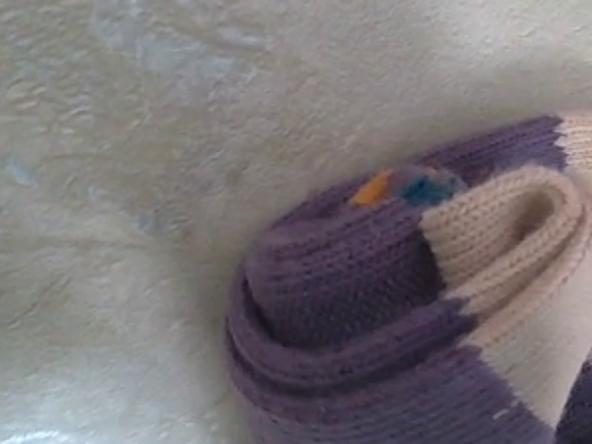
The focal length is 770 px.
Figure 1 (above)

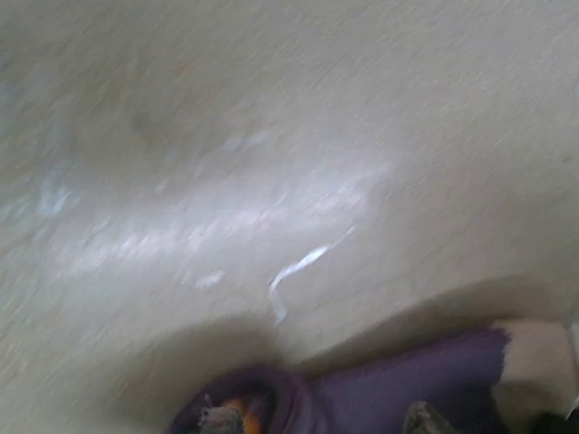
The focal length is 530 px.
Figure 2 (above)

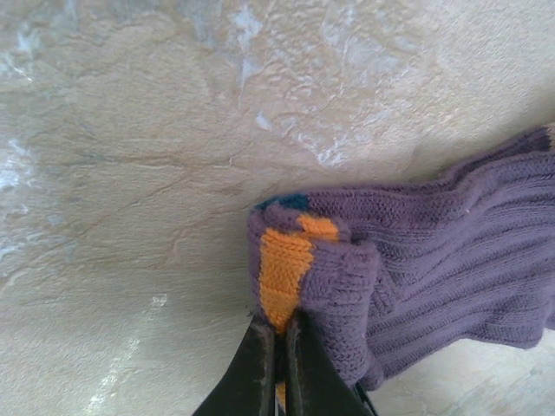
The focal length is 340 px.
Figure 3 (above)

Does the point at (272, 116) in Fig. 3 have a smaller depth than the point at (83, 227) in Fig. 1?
Yes.
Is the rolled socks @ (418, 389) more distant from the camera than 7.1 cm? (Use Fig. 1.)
Yes.
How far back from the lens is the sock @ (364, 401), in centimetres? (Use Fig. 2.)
17.1 cm.
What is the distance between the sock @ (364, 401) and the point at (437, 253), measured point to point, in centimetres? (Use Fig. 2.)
5.5 cm.
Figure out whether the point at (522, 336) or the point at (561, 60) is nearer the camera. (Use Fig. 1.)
The point at (522, 336).
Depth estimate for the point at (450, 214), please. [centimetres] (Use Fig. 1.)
11.4 cm.
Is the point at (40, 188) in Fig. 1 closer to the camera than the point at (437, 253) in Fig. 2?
Yes.
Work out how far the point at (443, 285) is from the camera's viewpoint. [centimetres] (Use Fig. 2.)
17.2 cm.
